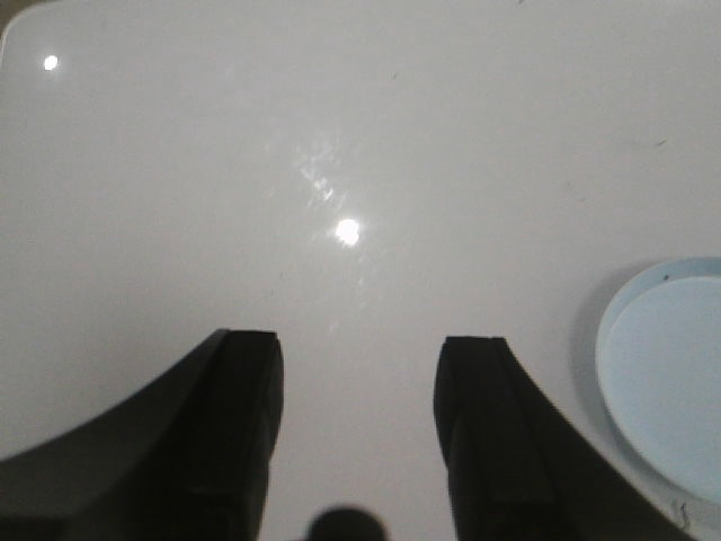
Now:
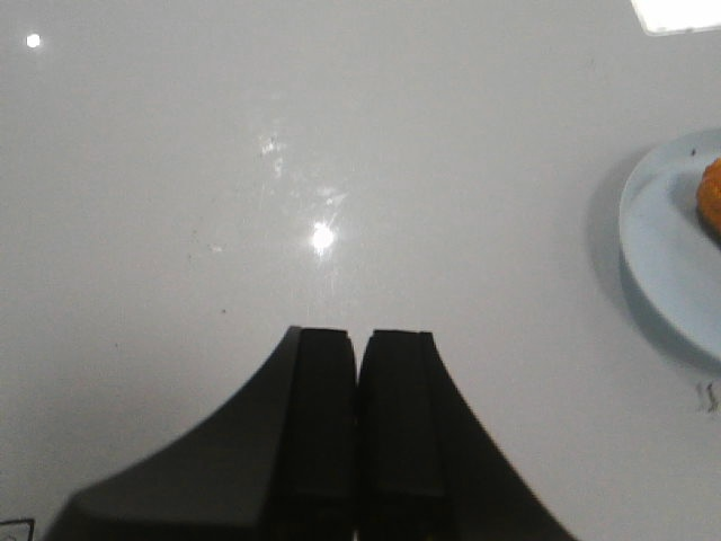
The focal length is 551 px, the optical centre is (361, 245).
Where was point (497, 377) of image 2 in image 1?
hidden
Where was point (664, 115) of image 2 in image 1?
[638, 232]
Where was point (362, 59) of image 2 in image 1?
[355, 186]
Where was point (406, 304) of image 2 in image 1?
[407, 444]
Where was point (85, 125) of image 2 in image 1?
[113, 273]
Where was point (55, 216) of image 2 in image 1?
[97, 369]
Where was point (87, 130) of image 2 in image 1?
[116, 278]
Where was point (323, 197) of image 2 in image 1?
[329, 336]
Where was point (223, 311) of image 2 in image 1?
hidden
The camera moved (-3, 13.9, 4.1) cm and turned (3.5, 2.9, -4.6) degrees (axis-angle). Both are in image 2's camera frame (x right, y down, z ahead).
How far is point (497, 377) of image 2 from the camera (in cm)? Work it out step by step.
Match in image 1: hidden, so can't triangulate
Estimated depth: about 34.8 cm
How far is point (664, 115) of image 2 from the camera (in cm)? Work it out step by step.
Match in image 1: (638, 232)
Lens distortion: small
With the camera's turn undone = (638, 232) rotated by (-3.5, -2.9, 4.6) degrees = (603, 286)
Shift in y = 286 - 115 = 171 px
Pixels from centre = 286 - 245 = 41 px
Depth = (focal length * move down - pixels from centre * move ahead) / shift = (551 * 13.9 - 41 * 4.1) / 171 = (7658.9 - 168.1) / 171 = 7490.8 / 171 = 43.8 cm
